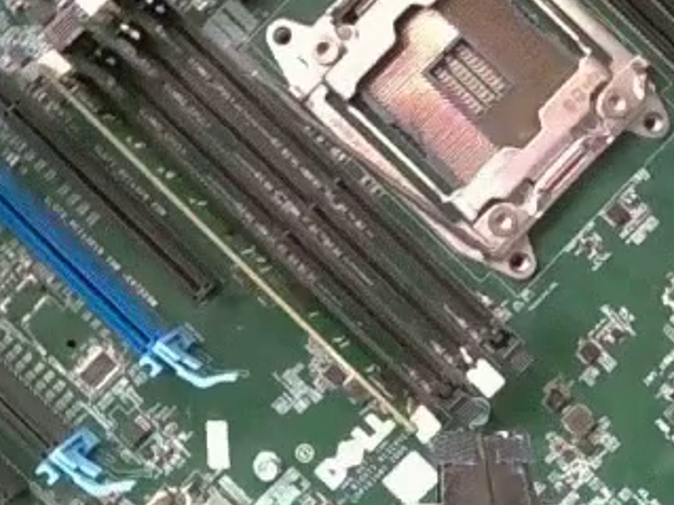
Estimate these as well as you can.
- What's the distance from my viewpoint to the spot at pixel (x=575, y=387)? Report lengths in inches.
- approximately 9.3 inches
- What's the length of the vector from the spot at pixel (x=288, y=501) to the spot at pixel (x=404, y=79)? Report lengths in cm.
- approximately 12.6 centimeters
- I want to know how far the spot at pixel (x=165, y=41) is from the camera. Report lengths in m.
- approximately 0.244 meters
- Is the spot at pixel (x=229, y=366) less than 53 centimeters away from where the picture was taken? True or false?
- true
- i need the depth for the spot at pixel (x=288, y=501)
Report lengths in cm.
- approximately 24.8 centimeters
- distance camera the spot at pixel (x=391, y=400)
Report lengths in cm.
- approximately 24.3 centimeters
